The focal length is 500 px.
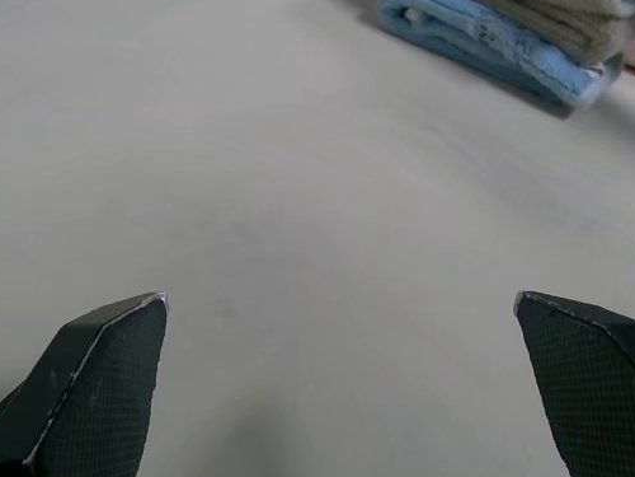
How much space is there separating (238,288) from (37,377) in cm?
9.6

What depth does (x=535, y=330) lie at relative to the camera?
0.096m

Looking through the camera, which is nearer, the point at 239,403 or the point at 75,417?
the point at 75,417

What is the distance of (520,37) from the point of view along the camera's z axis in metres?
0.342

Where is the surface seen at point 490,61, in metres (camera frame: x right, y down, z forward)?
(0.120, -0.123, 0.358)

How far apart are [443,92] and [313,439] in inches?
10.06

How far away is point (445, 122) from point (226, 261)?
0.575 ft

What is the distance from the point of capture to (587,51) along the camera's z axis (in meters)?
0.326

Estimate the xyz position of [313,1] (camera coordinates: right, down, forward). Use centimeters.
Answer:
(-0.4, -18.2, 39.3)

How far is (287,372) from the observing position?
138 mm

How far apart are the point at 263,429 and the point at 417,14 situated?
1.091 feet

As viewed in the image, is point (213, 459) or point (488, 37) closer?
point (213, 459)

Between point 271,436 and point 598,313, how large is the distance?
79 mm

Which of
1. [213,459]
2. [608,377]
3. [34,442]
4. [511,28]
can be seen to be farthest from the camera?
[511,28]

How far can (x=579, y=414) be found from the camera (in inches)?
3.16

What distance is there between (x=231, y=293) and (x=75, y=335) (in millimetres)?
85

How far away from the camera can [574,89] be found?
32.7 cm

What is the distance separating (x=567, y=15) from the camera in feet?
1.063

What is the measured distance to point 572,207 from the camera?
9.87 inches

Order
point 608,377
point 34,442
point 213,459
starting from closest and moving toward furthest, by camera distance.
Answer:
point 34,442, point 608,377, point 213,459

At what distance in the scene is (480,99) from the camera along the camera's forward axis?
1.072ft

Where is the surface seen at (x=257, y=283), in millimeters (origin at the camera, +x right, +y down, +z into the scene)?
(-20, 14, 161)

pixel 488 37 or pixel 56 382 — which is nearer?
pixel 56 382
